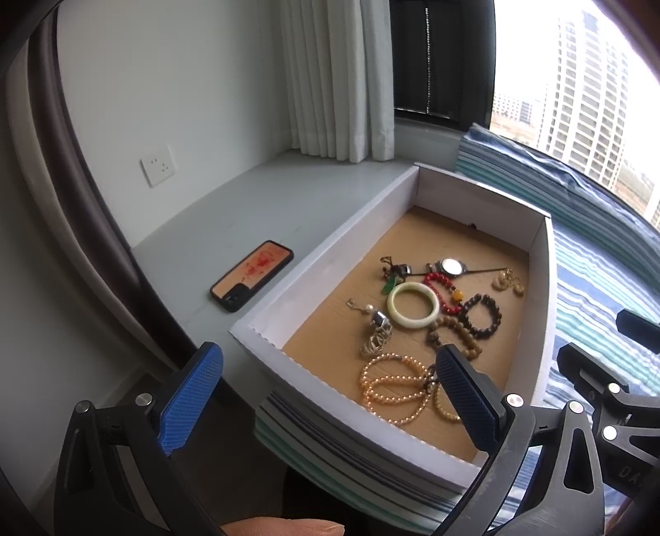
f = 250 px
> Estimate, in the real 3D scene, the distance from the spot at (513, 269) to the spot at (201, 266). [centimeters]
60.3 cm
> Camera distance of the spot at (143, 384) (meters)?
0.907 m
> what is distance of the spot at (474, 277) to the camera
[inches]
15.0 in
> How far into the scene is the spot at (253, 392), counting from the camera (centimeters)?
29.0 cm
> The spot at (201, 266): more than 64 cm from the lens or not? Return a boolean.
false
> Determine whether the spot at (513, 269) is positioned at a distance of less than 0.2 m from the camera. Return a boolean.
false
